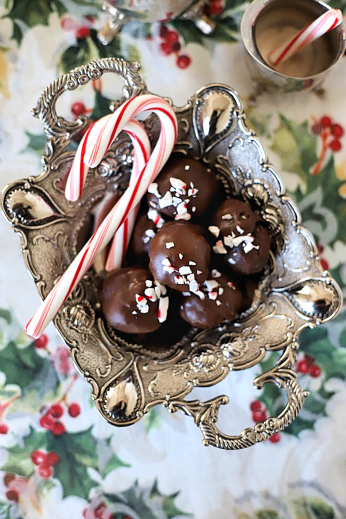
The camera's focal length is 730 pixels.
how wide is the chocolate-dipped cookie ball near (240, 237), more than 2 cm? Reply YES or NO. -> YES
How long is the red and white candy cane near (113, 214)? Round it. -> 13 cm
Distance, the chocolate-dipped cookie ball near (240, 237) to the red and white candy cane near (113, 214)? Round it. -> 6 cm
